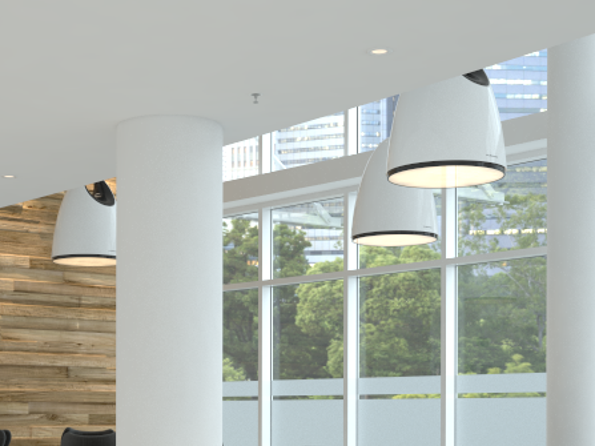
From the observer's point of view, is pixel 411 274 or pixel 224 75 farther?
pixel 411 274

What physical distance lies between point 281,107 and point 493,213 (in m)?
7.66

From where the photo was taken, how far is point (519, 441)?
13.6 meters

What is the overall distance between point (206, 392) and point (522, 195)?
25.5 ft

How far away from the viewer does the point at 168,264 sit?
7.01m

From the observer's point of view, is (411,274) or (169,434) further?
(411,274)

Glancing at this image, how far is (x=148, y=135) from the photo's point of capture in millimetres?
7138

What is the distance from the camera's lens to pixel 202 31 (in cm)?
566

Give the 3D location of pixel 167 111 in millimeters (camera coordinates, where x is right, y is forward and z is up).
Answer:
(-767, 7070, 646)

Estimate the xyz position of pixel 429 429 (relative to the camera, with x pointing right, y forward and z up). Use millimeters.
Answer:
(1636, 14542, -2536)

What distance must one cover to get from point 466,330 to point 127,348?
26.1 ft

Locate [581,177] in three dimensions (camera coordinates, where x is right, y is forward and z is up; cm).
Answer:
(286, 1246, 43)

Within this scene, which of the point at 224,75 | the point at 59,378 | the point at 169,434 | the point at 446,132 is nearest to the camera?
the point at 224,75

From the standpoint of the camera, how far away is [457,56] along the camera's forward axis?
20.1 ft

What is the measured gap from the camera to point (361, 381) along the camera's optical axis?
15.4 metres

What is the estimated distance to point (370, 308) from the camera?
15454mm

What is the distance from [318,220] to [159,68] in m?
10.1

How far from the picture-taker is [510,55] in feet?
20.1

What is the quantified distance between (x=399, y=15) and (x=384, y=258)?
32.8 ft

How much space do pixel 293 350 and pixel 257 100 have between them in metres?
9.75

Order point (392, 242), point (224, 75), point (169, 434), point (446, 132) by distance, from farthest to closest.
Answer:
point (392, 242), point (446, 132), point (169, 434), point (224, 75)

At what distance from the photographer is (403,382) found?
14907 millimetres

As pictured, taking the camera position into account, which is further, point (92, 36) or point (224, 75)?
point (224, 75)
